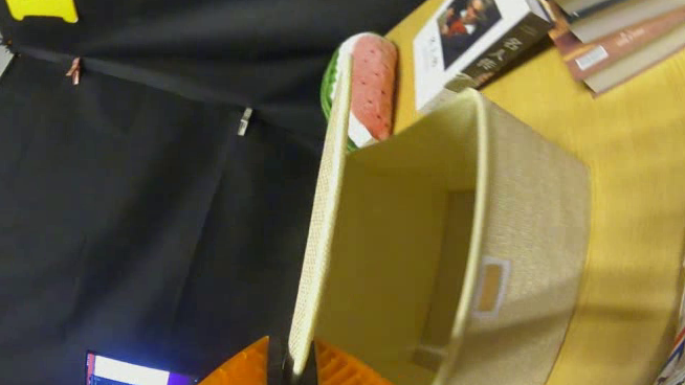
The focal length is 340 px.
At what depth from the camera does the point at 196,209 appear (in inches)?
40.35

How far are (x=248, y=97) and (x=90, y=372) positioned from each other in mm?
1125

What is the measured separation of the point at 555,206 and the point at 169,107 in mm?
1147

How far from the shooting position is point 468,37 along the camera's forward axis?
0.381 m

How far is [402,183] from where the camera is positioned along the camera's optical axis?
0.379m

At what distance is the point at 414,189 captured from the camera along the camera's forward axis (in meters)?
0.386

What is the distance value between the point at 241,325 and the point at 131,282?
1.300ft

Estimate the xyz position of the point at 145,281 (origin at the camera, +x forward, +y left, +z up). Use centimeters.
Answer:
(92.6, 61.7, -32.9)

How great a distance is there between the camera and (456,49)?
1.350 feet

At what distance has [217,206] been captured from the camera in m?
1.052

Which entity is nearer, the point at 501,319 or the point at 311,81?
the point at 501,319

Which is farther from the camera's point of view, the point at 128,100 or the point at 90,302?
the point at 128,100

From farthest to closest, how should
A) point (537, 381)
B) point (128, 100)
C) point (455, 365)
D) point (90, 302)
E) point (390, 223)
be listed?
point (128, 100) > point (90, 302) > point (390, 223) > point (537, 381) > point (455, 365)

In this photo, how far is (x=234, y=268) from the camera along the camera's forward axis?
1.041 m

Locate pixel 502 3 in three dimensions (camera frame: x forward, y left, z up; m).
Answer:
(0.308, -0.195, 0.247)

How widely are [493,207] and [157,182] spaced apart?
1.049 metres

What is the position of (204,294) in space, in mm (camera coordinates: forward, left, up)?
(991, 432, -378)

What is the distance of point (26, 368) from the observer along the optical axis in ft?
2.116

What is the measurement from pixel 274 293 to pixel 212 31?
3.085ft

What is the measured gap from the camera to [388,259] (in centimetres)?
36.4

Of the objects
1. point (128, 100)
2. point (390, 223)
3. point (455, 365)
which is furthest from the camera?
point (128, 100)

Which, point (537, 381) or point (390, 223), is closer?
point (537, 381)

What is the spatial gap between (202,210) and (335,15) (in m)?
0.775
